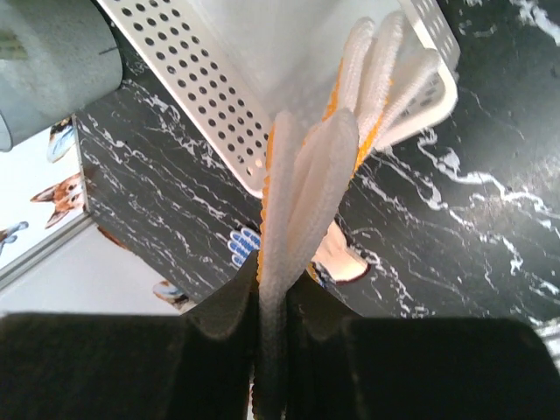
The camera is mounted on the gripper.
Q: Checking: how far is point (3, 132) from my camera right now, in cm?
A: Its depth is about 41.2 cm.
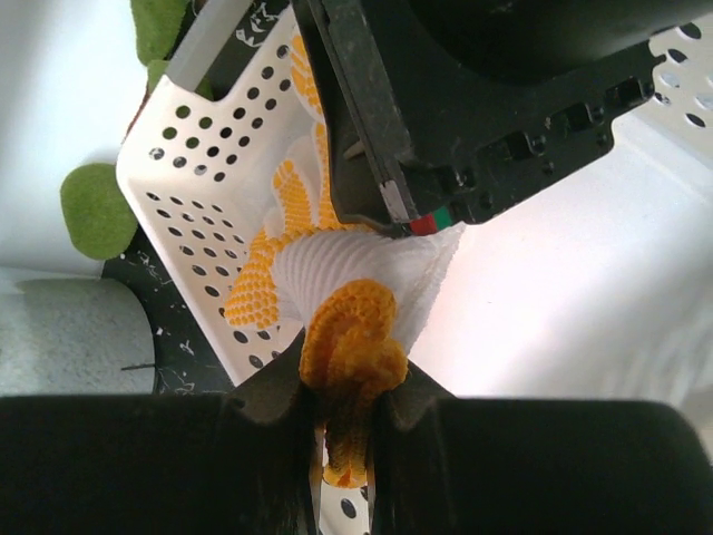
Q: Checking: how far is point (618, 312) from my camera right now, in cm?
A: Its depth is about 19.1 cm.
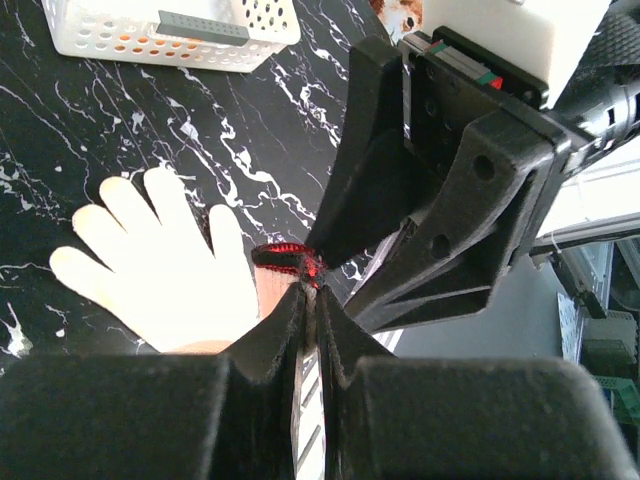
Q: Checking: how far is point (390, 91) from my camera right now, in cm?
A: Its depth is about 14.4 cm.
